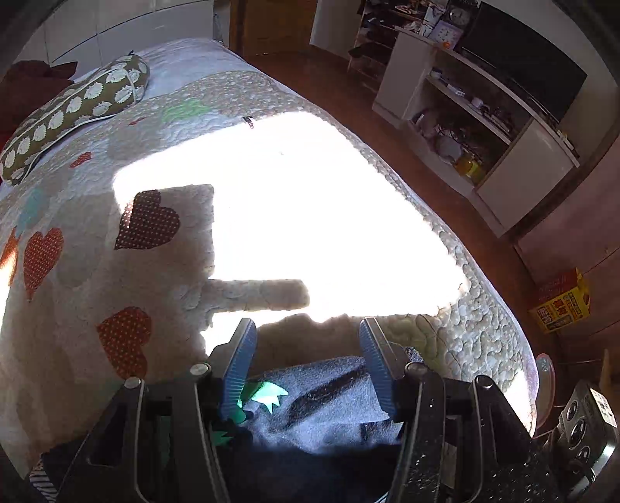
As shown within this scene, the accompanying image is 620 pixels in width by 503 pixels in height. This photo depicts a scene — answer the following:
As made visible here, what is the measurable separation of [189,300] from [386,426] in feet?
0.56

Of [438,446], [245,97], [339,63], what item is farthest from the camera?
[339,63]

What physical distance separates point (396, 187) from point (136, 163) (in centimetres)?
30.8

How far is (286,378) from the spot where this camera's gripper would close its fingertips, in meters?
0.04

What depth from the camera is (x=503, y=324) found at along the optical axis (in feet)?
0.63

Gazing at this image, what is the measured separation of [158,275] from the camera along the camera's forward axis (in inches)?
6.62

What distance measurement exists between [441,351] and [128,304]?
26.4cm

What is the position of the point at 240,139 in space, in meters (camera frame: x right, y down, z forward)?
(-0.080, -0.143, 0.248)

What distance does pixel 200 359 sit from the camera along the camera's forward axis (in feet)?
0.48

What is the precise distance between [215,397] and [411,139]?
5.086 ft

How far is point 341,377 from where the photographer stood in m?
0.14

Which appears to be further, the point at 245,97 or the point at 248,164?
the point at 245,97

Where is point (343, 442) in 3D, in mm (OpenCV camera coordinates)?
(24, 122, 125)

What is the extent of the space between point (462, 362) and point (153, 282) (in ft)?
0.91

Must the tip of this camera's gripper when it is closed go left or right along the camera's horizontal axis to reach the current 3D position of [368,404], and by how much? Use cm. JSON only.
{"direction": "right", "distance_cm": 3.9}

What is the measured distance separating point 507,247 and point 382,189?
1354 mm

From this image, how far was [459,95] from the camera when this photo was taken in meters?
0.83

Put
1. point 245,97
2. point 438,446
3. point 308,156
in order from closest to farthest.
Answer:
point 438,446
point 308,156
point 245,97

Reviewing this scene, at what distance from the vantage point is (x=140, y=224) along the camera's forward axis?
0.18 m

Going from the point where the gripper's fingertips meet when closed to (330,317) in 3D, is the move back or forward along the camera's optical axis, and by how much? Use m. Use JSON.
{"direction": "forward", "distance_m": 0.043}

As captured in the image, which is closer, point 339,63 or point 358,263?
point 358,263

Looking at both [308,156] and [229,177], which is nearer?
[229,177]

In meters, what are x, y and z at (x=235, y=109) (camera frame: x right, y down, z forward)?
(-0.103, -0.216, 0.280)

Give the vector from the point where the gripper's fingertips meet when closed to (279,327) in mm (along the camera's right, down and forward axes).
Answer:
(-20, 13, 35)

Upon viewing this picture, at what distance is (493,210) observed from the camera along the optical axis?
3.171ft

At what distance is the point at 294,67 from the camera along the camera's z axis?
1.66 meters

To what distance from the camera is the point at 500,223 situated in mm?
969
